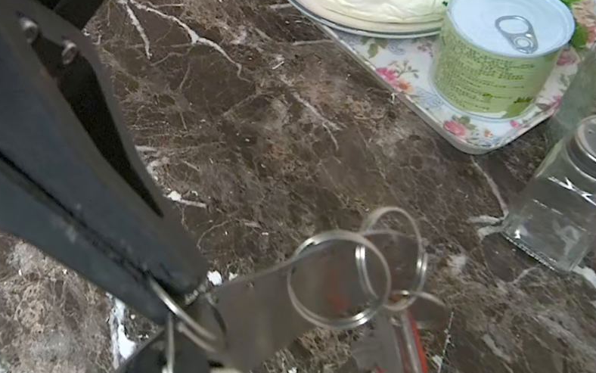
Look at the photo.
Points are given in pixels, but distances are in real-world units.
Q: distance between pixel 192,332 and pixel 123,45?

392 mm

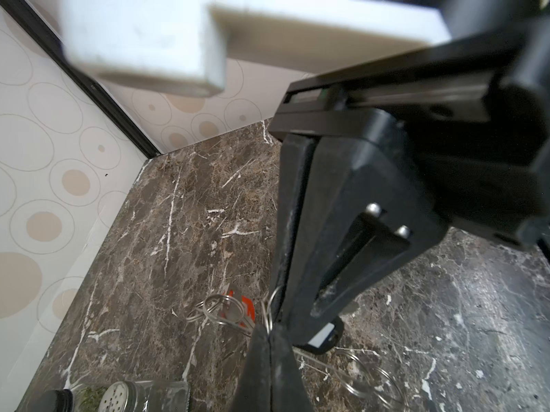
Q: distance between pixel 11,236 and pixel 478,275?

708 mm

